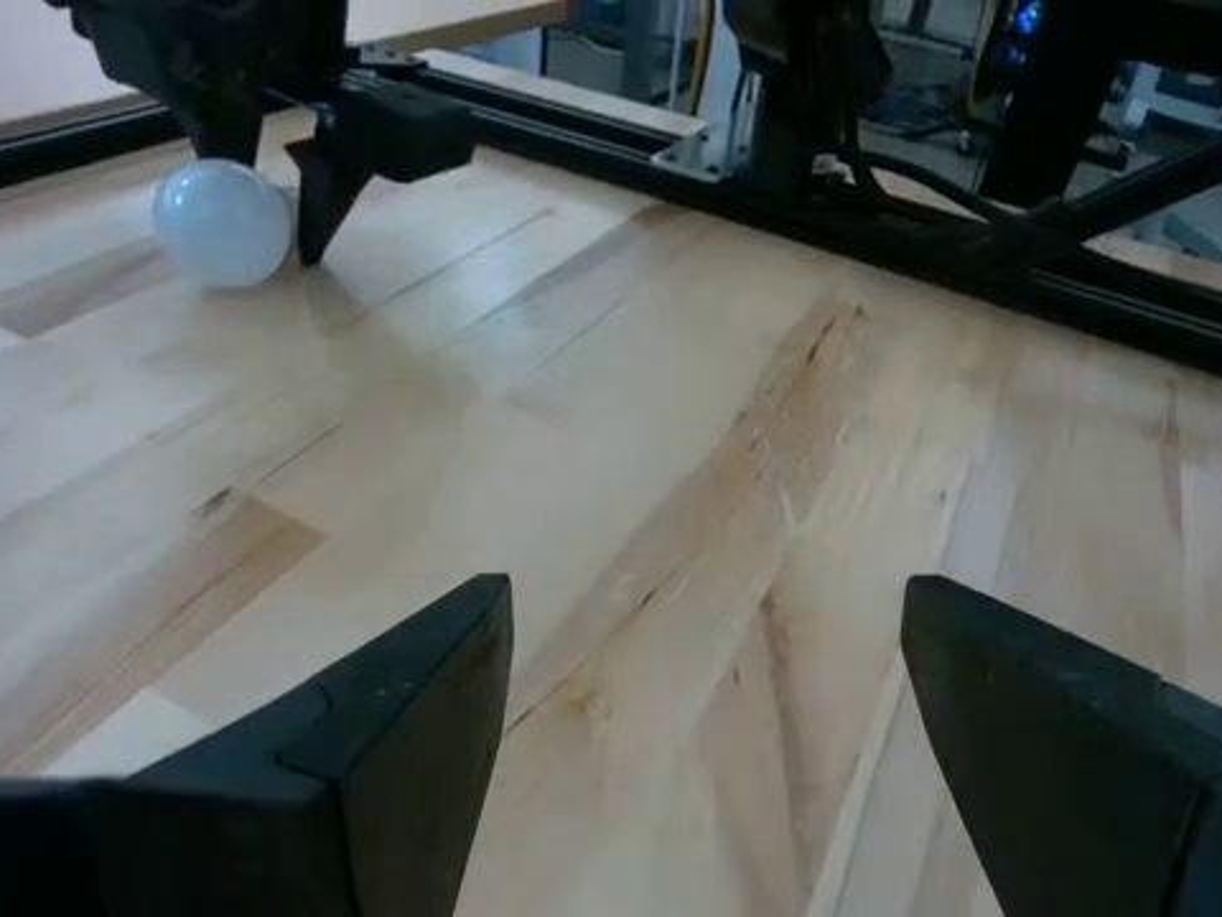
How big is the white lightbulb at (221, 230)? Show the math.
True span ≈ 5.6 cm
Opposite edges: (221, 161), (221, 286)
Span in pixels = 286 − 161 = 125 px
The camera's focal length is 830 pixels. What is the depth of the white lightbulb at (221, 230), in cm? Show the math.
Depth = focal length × true span ÷ span in pixels = 830 × 5.6 ÷ 125 = 37.2 cm
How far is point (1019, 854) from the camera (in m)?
0.080
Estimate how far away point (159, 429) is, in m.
0.317
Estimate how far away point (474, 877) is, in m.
0.201
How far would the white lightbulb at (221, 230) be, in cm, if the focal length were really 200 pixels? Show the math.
Depth = focal length × true span ÷ span in pixels = 200 × 5.6 ÷ 125 = 9.0 cm
